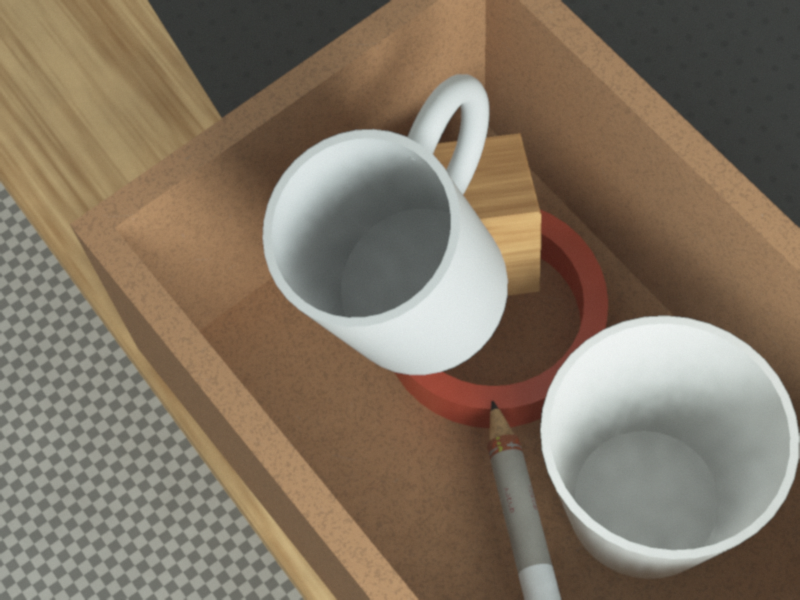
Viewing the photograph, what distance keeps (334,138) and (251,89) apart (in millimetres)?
219

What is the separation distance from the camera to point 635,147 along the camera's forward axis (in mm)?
577

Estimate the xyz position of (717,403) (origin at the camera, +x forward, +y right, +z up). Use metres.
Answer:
(0.586, 0.123, -0.040)

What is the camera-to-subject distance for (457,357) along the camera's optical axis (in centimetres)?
55.7

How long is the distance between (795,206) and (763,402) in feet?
0.48

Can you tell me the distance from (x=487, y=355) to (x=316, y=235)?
0.434ft

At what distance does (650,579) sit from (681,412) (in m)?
0.07

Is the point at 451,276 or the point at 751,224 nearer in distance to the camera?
the point at 451,276

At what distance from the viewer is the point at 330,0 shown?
73.0 cm

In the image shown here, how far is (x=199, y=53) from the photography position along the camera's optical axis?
2.366 feet

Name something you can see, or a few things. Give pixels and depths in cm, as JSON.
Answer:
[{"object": "cup", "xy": [667, 444], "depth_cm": 62.3}]

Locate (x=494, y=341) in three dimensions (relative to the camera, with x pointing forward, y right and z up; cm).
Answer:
(65.0, 4.1, -1.8)

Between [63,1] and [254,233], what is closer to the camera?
[254,233]

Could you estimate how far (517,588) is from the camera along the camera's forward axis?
605mm

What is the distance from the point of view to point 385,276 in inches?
22.68

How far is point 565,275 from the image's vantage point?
25.80 inches

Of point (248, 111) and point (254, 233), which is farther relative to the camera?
point (254, 233)

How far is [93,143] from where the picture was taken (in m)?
0.70
